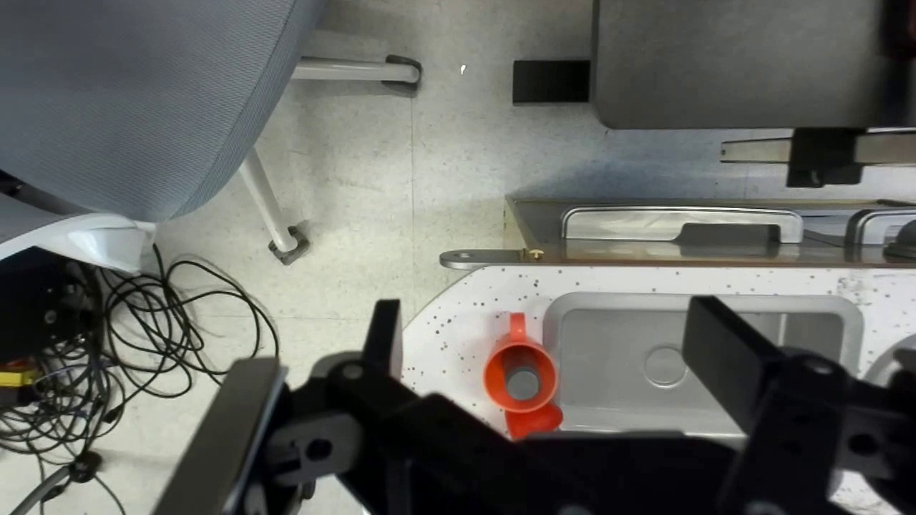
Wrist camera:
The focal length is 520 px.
Question: narrower than 10 cm, the round orange cup at (517, 349)? (Y/N)
Answer: Y

